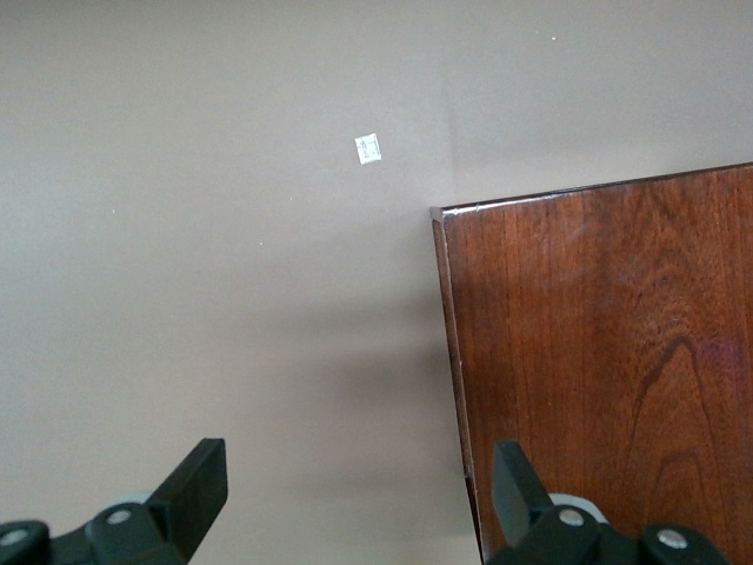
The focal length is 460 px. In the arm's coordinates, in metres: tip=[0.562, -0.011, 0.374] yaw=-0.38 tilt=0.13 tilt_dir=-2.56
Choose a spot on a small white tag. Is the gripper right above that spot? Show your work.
Small white tag: at (368, 148)
Where the gripper would land: (395, 277)
Offset right in the image ≈ -0.029 m
Offset up in the image ≈ 0.147 m
Image right, in the arm's axes = (cos(yaw), sin(yaw)) = (cos(-0.38), sin(-0.38)) = (0.929, -0.371)
Image up, in the arm's axes = (-sin(yaw), cos(yaw)) = (0.371, 0.929)
Move = offset right × image right + offset up × image up = -0.029 × (0.929, -0.371) + 0.147 × (0.371, 0.929) = (0.028, 0.147) m
New position = tip + move = (0.562, -0.011) + (0.028, 0.147) = (0.590, 0.136) m
Distance to move = √(0.028² + 0.147²) = 0.150 m
Lined up (within 0.02 m)? 0.150 ≥ 0.02, so no
